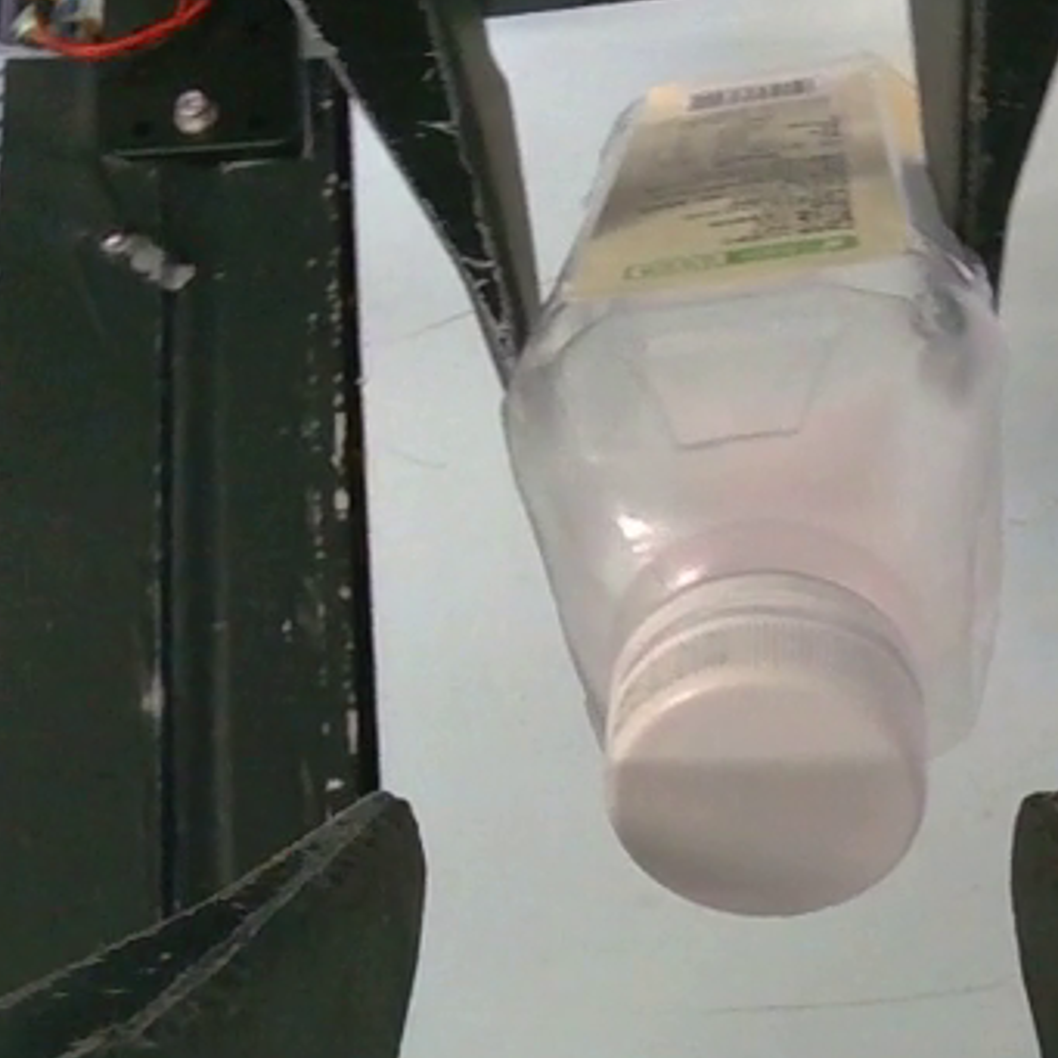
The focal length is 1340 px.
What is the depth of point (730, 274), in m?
0.196
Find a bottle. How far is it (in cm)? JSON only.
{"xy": [758, 370], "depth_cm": 18.3}
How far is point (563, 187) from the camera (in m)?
0.480
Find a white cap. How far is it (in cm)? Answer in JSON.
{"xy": [767, 705], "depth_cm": 15.3}
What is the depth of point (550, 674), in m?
0.435
